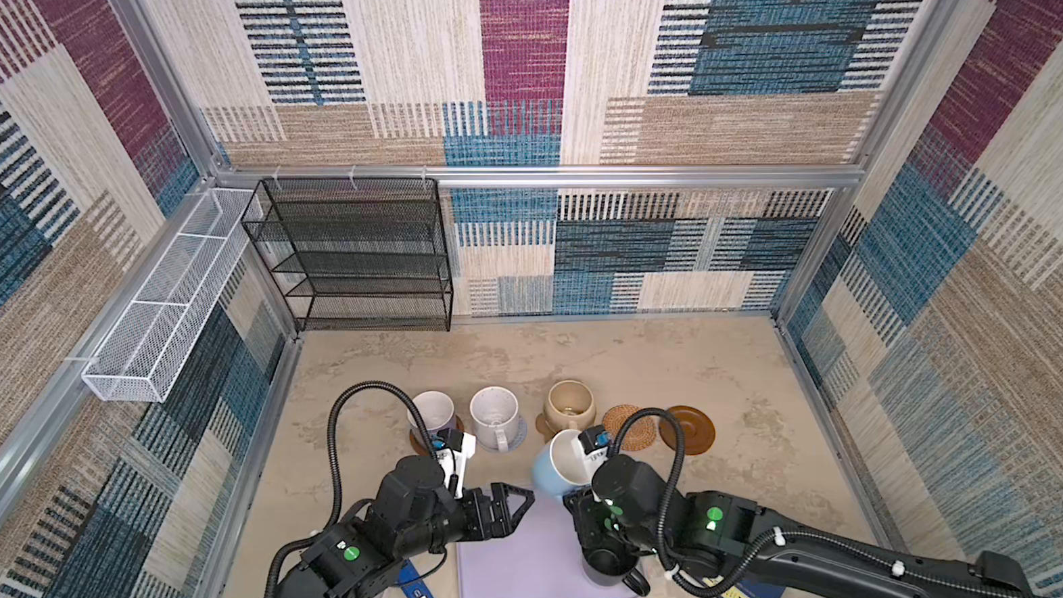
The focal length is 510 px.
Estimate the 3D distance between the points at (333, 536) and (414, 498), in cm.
9.4
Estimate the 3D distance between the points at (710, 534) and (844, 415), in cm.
72.3
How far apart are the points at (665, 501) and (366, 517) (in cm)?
32.8
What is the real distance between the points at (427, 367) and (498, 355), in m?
0.16
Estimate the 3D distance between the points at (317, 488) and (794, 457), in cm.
91.4
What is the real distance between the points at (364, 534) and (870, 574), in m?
0.50
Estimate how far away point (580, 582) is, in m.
0.85
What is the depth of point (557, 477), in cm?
70.9
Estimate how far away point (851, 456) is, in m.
1.03
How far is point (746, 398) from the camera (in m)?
1.07
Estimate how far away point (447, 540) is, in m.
0.63
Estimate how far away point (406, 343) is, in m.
1.19
